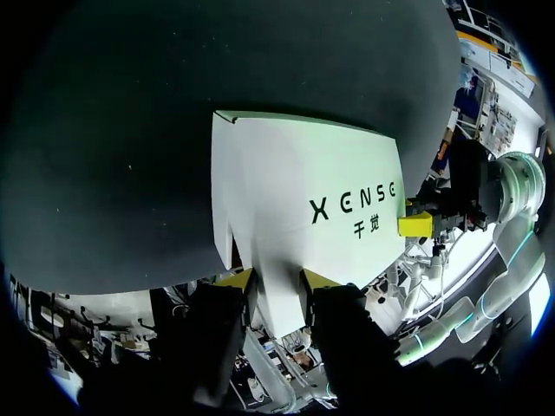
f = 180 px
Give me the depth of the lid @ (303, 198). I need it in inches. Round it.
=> 4in
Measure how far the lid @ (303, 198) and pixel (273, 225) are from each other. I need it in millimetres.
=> 25mm
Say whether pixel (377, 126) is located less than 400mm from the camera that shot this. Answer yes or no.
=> yes
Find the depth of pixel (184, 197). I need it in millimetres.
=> 146mm
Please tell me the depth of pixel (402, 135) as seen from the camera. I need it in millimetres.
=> 253mm
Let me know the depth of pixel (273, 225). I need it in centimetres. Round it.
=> 10cm
